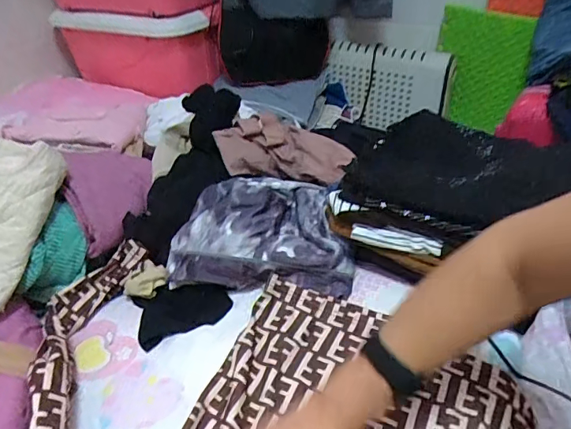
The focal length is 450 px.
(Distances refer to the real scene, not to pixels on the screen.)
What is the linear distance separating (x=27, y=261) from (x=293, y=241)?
0.374 metres

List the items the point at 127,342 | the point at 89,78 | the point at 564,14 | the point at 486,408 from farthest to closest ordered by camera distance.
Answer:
the point at 89,78
the point at 564,14
the point at 127,342
the point at 486,408

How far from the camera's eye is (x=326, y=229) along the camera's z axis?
691mm

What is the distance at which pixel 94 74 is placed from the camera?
62.91 inches

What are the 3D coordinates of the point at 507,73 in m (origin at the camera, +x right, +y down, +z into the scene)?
(0.615, -0.390, 1.238)

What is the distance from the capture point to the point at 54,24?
152.9cm

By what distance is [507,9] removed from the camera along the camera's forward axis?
3.728ft

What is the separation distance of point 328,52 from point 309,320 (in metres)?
0.999

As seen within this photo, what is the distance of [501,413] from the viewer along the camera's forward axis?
51.4 cm

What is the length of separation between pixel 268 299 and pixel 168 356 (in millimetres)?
157

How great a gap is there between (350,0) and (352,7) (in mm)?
63

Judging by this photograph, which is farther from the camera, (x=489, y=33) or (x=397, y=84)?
(x=397, y=84)

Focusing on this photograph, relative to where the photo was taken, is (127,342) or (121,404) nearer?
(121,404)

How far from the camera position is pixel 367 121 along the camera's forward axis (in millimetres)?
1433

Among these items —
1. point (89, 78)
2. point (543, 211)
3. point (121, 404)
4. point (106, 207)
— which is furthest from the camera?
point (89, 78)

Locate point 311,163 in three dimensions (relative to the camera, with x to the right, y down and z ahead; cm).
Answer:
(4.8, -9.4, 83.0)

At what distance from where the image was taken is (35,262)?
2.006 feet

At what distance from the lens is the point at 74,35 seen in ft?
4.963

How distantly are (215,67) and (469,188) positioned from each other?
0.925 meters

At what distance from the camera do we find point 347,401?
416mm

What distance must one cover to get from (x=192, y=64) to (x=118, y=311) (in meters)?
0.832

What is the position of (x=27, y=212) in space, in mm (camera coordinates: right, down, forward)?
(-350, -3, 608)

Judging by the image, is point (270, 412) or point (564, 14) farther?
point (564, 14)
